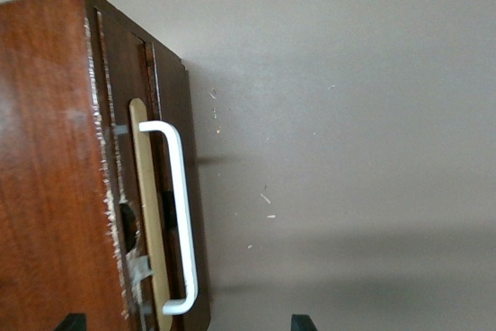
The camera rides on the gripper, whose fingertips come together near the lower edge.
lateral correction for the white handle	left
